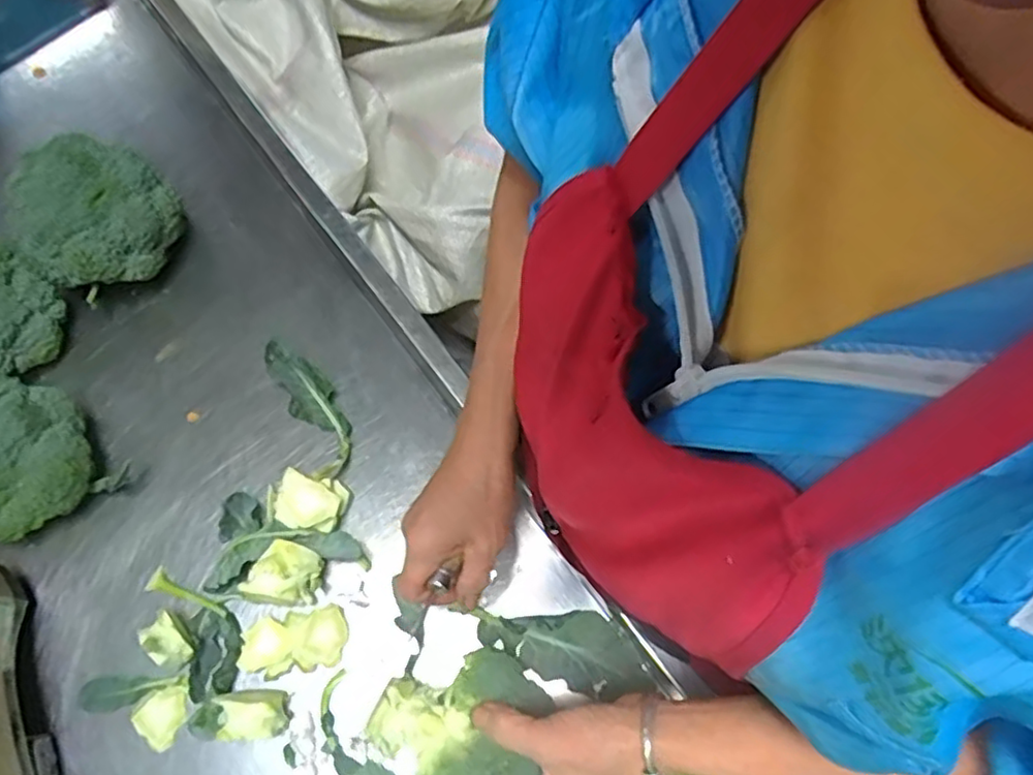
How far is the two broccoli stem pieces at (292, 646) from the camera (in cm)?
52.4
